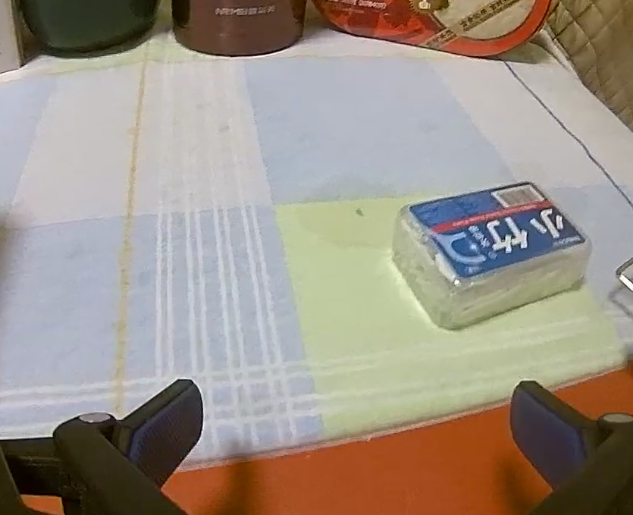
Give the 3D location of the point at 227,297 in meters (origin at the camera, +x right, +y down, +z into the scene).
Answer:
(-0.040, 0.018, 0.249)

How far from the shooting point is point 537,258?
0.779 feet

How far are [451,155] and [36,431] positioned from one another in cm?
27.6

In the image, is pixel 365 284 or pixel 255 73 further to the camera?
pixel 255 73

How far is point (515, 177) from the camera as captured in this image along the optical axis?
331mm

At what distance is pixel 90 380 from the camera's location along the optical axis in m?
0.21

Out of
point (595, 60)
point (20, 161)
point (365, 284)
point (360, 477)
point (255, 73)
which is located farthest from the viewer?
point (595, 60)

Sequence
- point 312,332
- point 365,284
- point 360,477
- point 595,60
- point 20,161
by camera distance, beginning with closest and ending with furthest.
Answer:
point 360,477
point 312,332
point 365,284
point 20,161
point 595,60

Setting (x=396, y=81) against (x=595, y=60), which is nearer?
(x=396, y=81)

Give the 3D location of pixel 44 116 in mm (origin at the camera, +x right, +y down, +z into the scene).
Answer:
(-187, -95, 346)

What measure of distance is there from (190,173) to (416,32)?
0.825 feet

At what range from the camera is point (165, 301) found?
0.804 feet

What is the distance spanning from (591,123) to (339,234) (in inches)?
9.70

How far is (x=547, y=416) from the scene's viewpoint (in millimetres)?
117

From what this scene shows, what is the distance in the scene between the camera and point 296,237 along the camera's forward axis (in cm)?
27.9

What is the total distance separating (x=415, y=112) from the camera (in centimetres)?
37.4

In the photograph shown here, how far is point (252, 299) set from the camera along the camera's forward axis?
0.25 meters

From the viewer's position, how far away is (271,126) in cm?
34.9

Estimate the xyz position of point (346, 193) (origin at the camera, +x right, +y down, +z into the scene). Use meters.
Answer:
(0.016, -0.035, 0.308)

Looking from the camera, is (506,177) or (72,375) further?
(506,177)

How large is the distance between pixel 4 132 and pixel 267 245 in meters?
0.21

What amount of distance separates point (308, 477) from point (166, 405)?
0.289 feet

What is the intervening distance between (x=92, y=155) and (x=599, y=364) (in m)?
0.30
